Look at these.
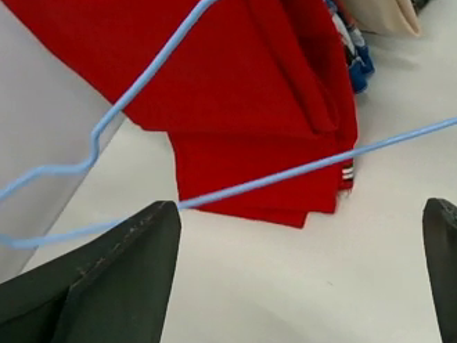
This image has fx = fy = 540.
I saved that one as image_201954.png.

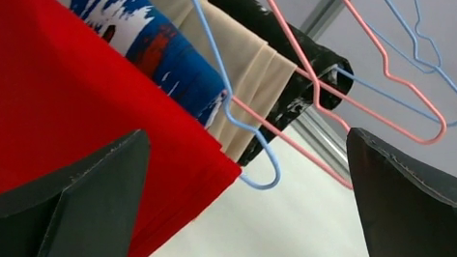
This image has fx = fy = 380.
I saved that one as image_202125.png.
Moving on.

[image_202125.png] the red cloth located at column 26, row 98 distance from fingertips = 242 mm.
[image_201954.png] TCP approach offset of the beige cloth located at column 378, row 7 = 368 mm.
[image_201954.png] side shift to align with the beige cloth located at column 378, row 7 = 78 mm right.
